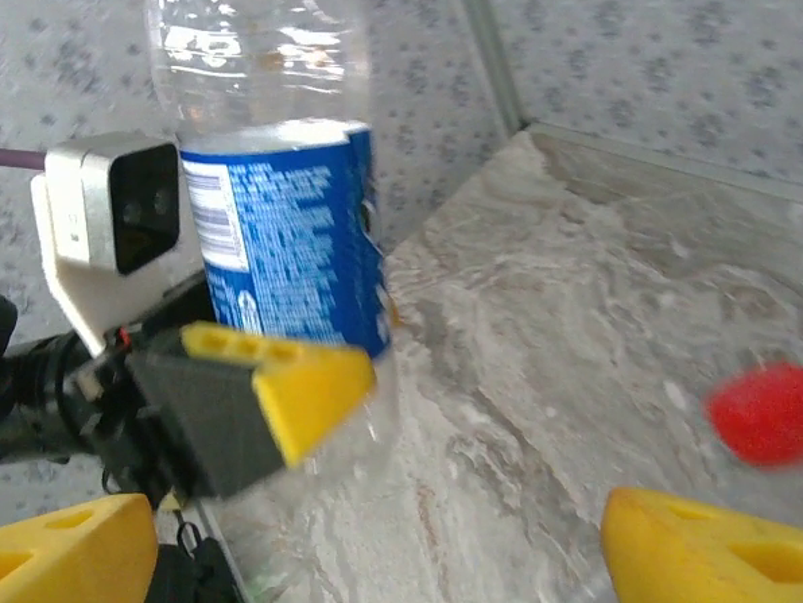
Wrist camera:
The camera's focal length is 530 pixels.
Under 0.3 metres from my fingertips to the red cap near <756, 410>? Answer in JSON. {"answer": true}
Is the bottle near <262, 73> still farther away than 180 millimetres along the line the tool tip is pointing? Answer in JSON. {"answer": false}
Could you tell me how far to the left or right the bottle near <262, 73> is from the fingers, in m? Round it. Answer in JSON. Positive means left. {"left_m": 0.03}
